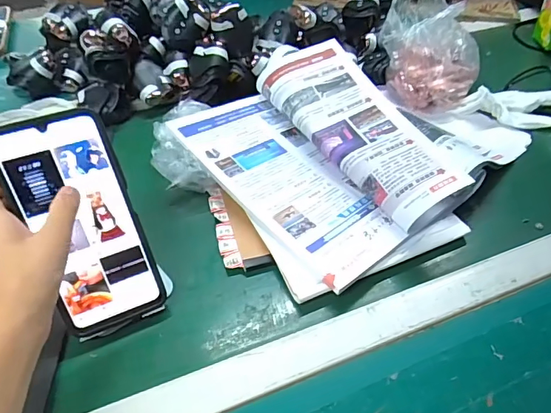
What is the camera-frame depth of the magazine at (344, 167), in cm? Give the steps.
Edges: (267, 58), (438, 220)
Physical span across the line of sight ≈ 25.7 cm
Span in the image = √((438 − 267)² + (220 − 58)²) = 236 px
Focal length ≈ 450 px
Depth = focal length × physical span ÷ span in the image = 450 × 25.7 ÷ 236 = 49.0 cm
